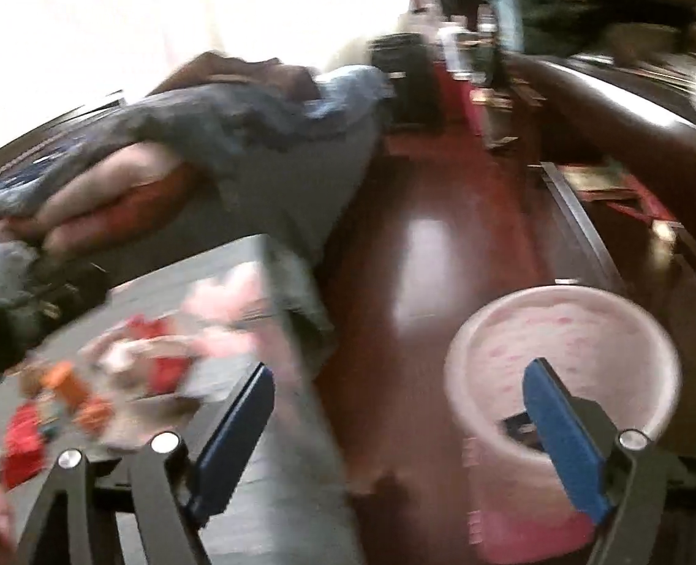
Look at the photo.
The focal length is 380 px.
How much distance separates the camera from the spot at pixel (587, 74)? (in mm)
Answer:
386
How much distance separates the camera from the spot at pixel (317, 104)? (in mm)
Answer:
1106
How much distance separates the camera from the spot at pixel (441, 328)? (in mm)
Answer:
1022
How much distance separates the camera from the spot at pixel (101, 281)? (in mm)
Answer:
141
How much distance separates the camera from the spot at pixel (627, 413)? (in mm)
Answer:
329
